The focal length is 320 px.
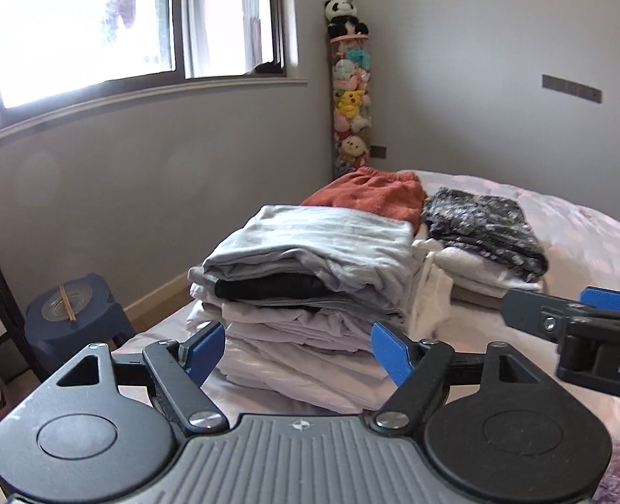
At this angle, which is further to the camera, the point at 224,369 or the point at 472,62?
the point at 472,62

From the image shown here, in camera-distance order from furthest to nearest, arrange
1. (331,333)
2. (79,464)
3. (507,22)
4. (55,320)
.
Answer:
(507,22) > (55,320) > (331,333) > (79,464)

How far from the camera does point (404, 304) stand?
30.3 centimetres

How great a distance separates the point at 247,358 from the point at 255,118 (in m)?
1.45

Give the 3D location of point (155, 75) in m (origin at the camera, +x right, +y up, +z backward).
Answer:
(-0.642, 0.740, -1.069)

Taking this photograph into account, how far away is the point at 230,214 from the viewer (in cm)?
157.7

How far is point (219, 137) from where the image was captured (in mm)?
1386

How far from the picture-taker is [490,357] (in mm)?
84

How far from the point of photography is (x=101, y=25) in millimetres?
859

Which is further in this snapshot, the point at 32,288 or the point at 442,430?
the point at 32,288

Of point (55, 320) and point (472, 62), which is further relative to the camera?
point (472, 62)

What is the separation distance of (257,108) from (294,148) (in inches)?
15.30

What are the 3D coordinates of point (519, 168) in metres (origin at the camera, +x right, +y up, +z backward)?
(1.315, 0.520, -1.625)

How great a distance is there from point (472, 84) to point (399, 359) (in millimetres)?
2078

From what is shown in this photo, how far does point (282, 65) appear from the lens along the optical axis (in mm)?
1675

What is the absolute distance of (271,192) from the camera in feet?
5.89

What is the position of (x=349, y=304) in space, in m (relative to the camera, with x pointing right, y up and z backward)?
(0.038, -0.050, -0.298)

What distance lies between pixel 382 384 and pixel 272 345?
126 mm

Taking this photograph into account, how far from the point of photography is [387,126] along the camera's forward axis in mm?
2034

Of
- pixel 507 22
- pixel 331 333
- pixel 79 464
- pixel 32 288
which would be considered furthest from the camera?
pixel 507 22

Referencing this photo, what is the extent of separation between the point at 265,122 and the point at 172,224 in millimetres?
745

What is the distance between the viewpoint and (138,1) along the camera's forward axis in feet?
3.07

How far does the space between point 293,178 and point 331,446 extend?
76.24 inches
